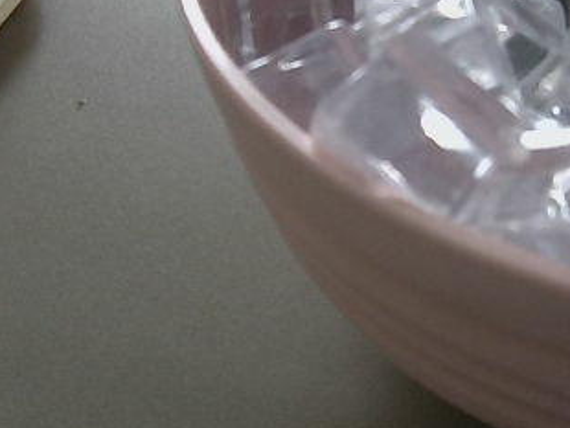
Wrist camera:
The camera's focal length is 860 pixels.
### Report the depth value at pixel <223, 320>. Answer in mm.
Approximately 226 millimetres.

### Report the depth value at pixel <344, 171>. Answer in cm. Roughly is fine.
Estimated at 10 centimetres.

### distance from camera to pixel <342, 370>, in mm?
Estimated at 213 millimetres.

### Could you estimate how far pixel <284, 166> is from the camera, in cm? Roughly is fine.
The camera is 12 centimetres from pixel <284, 166>.

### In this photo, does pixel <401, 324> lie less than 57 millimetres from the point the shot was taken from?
nope

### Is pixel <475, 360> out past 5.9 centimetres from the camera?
yep

